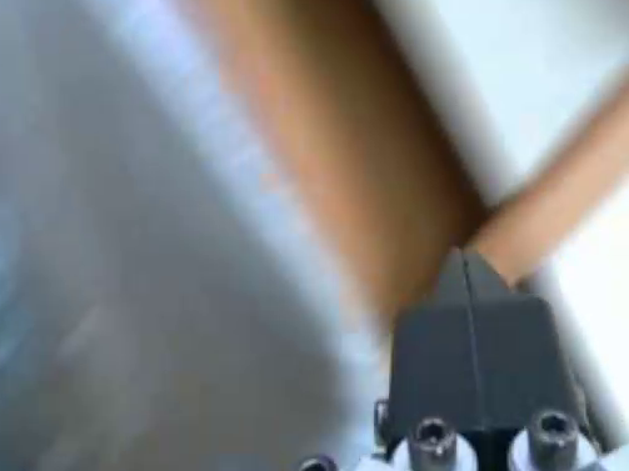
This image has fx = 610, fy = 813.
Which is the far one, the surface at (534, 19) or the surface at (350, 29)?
the surface at (350, 29)
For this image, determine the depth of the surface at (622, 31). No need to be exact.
0.35 metres
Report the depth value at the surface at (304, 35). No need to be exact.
0.67 metres
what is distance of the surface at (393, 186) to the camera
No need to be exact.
0.65 metres
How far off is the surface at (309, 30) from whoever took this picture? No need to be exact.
0.68 metres
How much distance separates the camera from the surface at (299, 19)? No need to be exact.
0.68 metres
